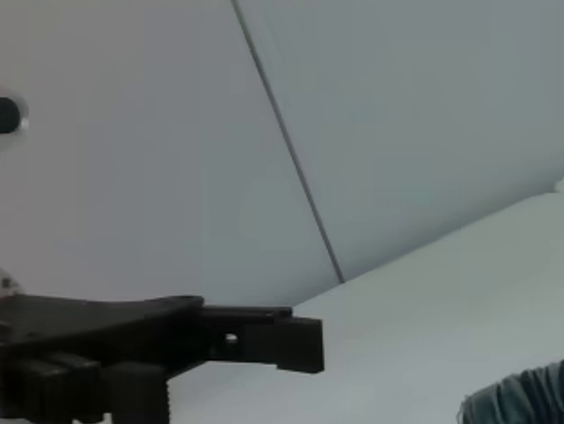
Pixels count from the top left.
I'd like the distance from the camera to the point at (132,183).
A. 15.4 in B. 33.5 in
B. 33.5 in
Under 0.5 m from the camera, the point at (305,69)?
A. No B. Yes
A. No
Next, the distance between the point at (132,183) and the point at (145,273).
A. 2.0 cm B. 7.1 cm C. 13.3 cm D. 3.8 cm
B. 7.1 cm
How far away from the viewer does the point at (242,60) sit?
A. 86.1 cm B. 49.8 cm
A. 86.1 cm
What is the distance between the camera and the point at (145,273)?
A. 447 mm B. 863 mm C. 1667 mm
B. 863 mm
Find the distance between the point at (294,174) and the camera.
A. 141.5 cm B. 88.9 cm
B. 88.9 cm
